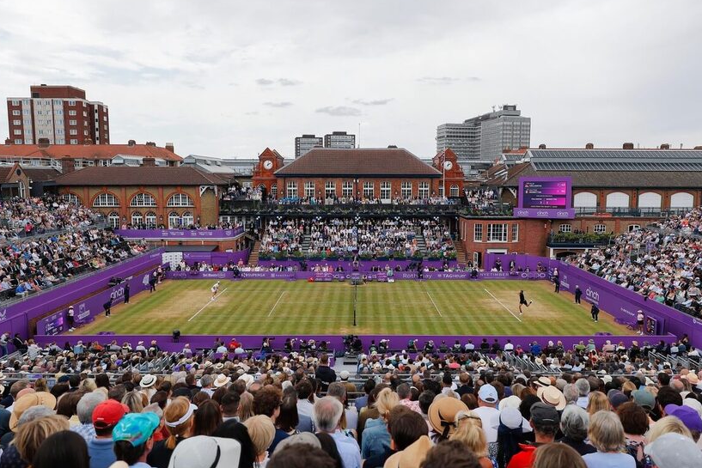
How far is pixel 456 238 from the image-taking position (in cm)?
5614

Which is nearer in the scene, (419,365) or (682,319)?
(419,365)

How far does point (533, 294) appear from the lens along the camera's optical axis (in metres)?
39.1

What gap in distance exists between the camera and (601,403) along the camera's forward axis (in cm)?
787

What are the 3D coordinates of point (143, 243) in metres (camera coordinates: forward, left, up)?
(48.82, 18.42, -0.84)

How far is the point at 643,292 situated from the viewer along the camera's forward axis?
1191 inches

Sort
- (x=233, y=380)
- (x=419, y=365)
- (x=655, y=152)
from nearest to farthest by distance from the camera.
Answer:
(x=233, y=380) < (x=419, y=365) < (x=655, y=152)

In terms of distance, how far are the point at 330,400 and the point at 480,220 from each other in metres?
47.0

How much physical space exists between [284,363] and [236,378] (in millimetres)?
4944

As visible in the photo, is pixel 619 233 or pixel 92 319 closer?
pixel 92 319

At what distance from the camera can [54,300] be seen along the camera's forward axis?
29.7m

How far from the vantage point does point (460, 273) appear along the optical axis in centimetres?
4496

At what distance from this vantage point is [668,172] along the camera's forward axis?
57.2 m

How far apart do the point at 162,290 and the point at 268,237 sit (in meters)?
15.1

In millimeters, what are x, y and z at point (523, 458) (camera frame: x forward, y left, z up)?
(5130, -1625, -2110)

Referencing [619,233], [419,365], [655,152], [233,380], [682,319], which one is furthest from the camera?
[655,152]

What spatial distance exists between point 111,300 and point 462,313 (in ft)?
72.8

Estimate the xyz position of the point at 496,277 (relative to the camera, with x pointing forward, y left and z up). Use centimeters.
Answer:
(4513, -1203, -363)

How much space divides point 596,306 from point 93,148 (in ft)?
239

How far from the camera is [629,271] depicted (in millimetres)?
34874

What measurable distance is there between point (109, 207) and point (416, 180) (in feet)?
107

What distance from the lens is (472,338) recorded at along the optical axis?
81.4ft

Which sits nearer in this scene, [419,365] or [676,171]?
[419,365]
